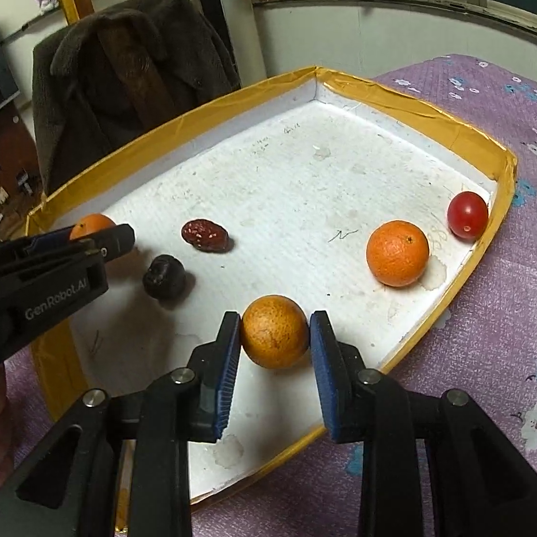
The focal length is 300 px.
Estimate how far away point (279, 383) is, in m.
0.13
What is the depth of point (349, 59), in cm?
133.6
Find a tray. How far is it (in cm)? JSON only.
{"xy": [306, 158], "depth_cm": 23.3}
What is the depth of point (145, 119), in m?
0.77
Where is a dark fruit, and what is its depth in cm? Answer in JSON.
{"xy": [162, 282], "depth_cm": 15.1}
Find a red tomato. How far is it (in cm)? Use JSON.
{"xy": [467, 210], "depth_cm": 15.0}
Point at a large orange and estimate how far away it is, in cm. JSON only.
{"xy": [397, 247], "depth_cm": 13.7}
